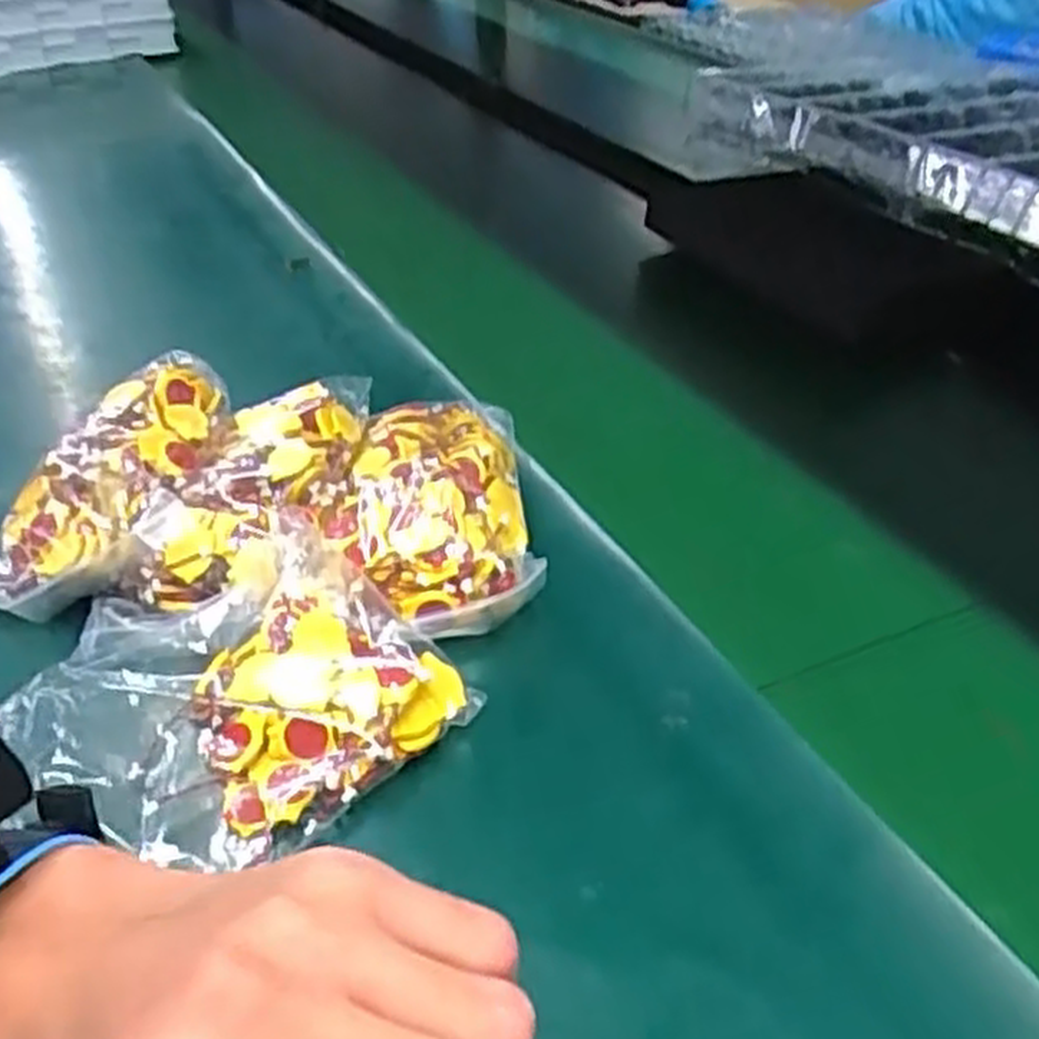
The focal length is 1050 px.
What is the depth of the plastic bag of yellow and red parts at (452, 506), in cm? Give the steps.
Edge pixels: (438, 402), (438, 640)
Real span ≈ 10.7 cm
Apparent span = 640 − 402 = 238 px
Distance from the camera = focal length × real span ÷ apparent span = 1050 × 10.7 ÷ 238 = 47.2 cm
